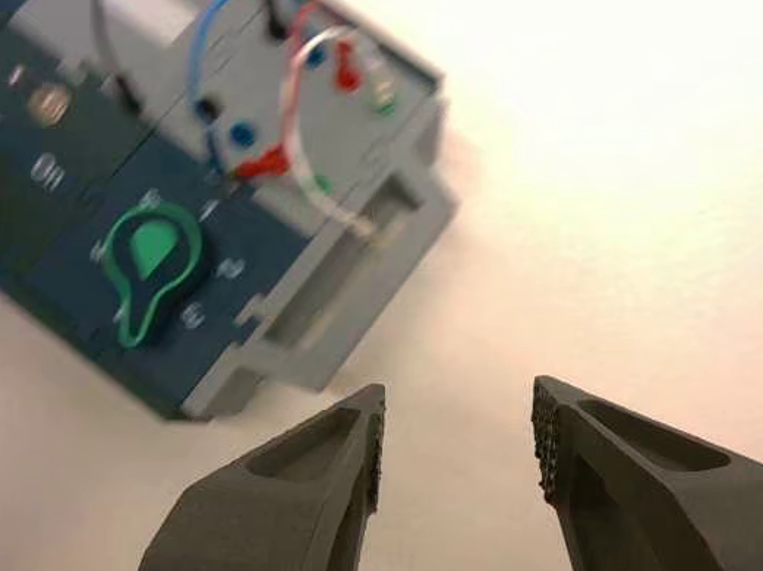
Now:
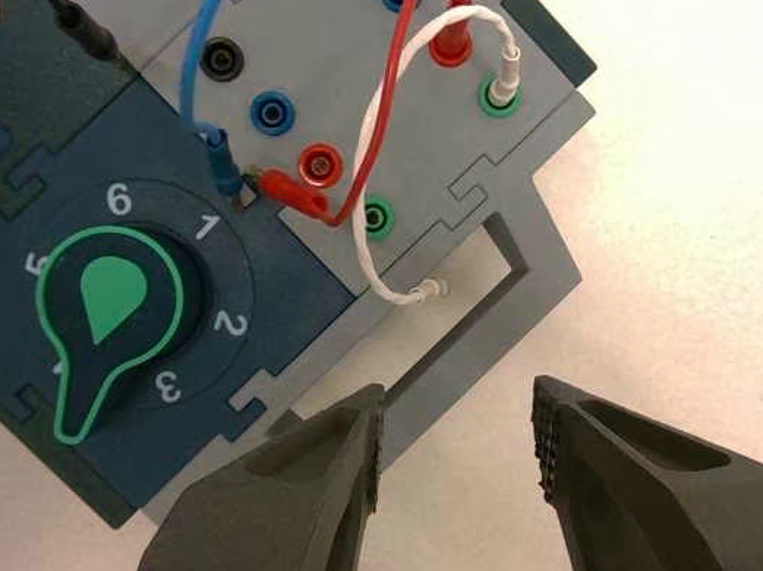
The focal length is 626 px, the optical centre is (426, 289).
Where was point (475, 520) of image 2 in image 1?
[442, 439]
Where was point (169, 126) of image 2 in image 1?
[176, 157]
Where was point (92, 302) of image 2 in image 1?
[142, 251]
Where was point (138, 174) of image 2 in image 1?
[162, 185]
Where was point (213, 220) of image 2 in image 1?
[213, 203]
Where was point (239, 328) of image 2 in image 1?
[238, 268]
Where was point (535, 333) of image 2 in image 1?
[460, 287]
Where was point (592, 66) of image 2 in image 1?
[441, 75]
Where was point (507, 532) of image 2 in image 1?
[469, 445]
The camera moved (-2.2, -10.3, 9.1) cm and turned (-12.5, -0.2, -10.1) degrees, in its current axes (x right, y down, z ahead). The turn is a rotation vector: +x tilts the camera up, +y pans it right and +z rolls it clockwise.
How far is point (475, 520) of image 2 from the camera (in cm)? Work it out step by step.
Match in image 1: (442, 439)
Lens distortion: small
Corrected for the turn = (442, 439) rotated by (12.5, 0.2, 10.1) degrees = (430, 301)
Parallax in y = 301 - 520 = -219 px
Pixels from centre = 301 - 289 = 12 px
Depth = (focal length * move down - pixels from centre * move ahead) / parallax = (626 * (-10.3) - 12 * 9.1) / (-219) = (-6447.8 - 109.2) / (-219) = -6557 / (-219) = 29.9 cm
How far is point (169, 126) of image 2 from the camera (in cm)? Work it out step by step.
Match in image 1: (176, 157)
Lens distortion: small
Corrected for the turn = (176, 157) rotated by (12.5, 0.2, 10.1) degrees = (200, -41)
Parallax in y = -41 - 126 = -167 px
Pixels from centre = -41 - 289 = -330 px
Depth = (focal length * move down - pixels from centre * move ahead) / parallax = (626 * (-10.3) - (-330) * 9.1) / (-167) = (-6447.8 - (-3003)) / (-167) = -3444.8 / (-167) = 20.6 cm
